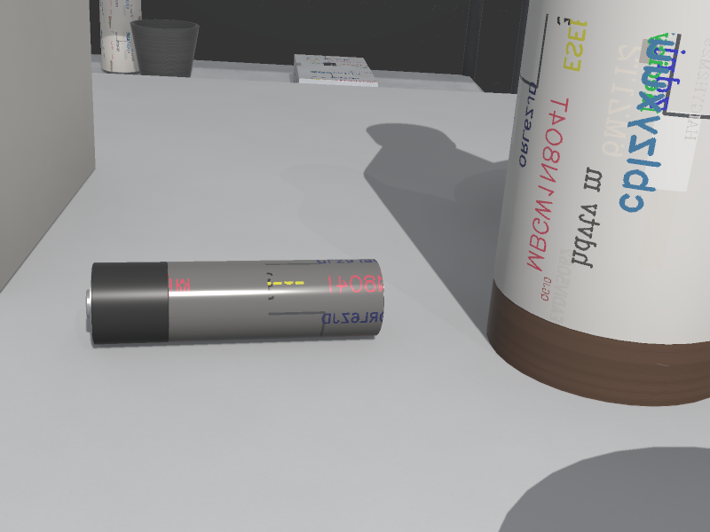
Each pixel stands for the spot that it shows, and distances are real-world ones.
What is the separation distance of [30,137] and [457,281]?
12.2cm

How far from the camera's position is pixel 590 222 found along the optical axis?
18.9 centimetres

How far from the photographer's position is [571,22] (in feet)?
0.596

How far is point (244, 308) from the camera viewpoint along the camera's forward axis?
0.206m

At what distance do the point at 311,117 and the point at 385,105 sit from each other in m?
0.052

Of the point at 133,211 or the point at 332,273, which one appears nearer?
the point at 332,273

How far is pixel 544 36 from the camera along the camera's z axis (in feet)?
0.622

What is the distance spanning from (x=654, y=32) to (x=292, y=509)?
0.108 metres

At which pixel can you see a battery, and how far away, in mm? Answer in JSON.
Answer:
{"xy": [233, 300], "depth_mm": 205}

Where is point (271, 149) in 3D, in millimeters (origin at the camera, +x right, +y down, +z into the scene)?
(-34, -47, 375)

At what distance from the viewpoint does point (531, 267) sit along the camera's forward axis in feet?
0.663

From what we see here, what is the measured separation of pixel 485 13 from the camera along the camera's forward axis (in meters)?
2.839

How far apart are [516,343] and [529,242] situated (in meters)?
0.024

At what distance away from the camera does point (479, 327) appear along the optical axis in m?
0.231

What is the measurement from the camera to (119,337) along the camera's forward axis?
20.3 cm

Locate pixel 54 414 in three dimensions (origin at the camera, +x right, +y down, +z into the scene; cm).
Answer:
(-5.9, 2.9, 18.1)

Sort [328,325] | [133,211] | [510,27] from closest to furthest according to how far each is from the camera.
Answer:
[328,325]
[133,211]
[510,27]

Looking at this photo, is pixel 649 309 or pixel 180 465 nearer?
pixel 180 465
